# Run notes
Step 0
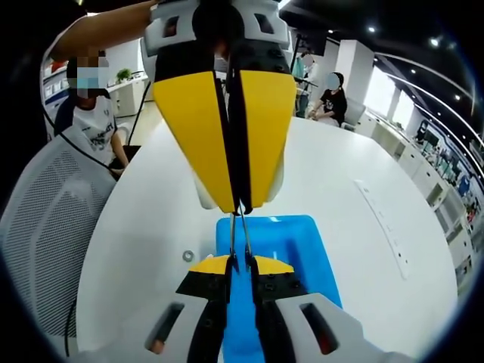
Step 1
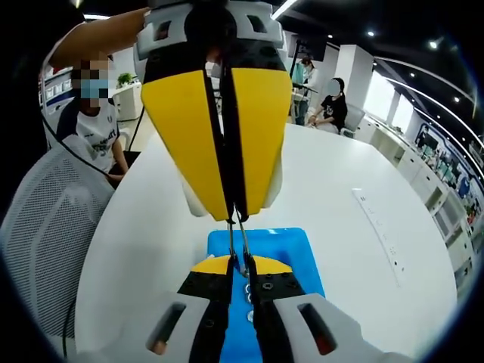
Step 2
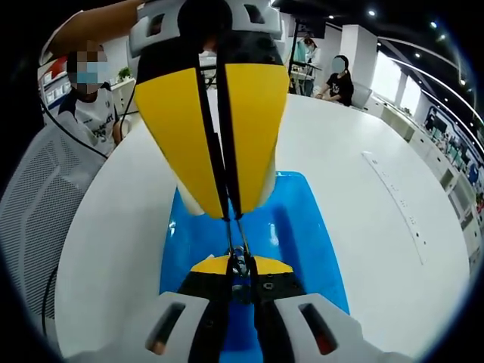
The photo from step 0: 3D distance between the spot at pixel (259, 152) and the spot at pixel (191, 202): 22.1cm.
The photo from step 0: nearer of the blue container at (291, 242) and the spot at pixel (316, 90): The blue container at (291, 242).
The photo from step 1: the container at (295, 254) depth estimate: 19.4cm.
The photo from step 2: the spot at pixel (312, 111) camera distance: 46.0cm.
